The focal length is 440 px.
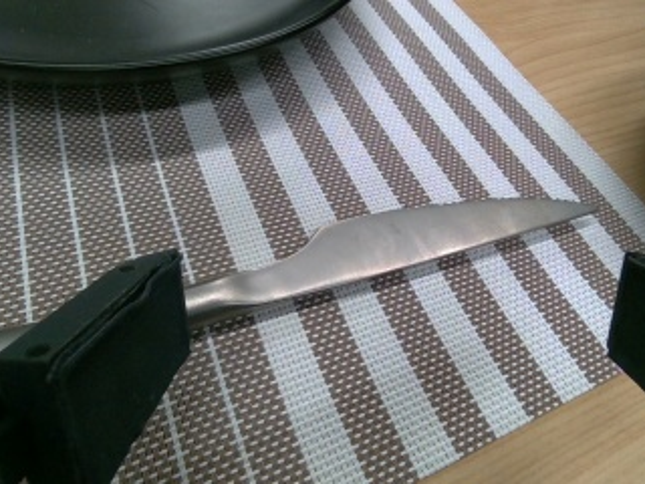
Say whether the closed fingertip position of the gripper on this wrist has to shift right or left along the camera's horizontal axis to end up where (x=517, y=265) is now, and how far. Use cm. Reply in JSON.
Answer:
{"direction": "right", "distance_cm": 4.4}

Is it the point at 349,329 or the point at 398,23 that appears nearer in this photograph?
the point at 349,329

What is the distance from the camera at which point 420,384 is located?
0.367 feet

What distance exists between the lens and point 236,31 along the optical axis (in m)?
0.17

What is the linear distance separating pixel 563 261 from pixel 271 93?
0.12 m

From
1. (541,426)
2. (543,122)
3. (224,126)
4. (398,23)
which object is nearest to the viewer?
(541,426)

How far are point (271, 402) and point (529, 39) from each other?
0.705 ft

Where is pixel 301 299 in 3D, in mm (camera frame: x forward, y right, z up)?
(122, -6, -16)

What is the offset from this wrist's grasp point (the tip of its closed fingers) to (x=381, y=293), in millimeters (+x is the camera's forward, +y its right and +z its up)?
(13, -2, -7)

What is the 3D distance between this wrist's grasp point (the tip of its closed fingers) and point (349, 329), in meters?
0.02

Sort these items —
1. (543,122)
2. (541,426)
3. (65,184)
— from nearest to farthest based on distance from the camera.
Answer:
(541,426) < (65,184) < (543,122)

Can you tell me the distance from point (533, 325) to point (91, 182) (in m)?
0.14

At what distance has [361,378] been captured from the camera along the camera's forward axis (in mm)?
111

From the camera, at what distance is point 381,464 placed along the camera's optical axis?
100 mm

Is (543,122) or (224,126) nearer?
(224,126)

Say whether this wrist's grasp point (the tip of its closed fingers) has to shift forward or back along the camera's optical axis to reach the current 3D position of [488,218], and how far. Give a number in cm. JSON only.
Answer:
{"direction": "forward", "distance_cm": 2.7}

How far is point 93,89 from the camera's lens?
0.16 m

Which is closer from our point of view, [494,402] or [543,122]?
[494,402]

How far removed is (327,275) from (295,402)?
0.113ft

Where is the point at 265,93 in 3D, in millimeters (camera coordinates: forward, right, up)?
(168, -21, 56)

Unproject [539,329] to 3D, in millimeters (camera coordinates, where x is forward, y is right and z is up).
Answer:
(124, 64, -26)

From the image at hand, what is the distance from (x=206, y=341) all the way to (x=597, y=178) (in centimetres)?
15.4

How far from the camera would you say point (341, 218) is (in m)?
0.14

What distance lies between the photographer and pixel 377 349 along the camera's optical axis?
116mm

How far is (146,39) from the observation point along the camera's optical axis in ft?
0.54

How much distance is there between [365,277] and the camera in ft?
0.41

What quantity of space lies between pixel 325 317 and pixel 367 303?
0.01 metres
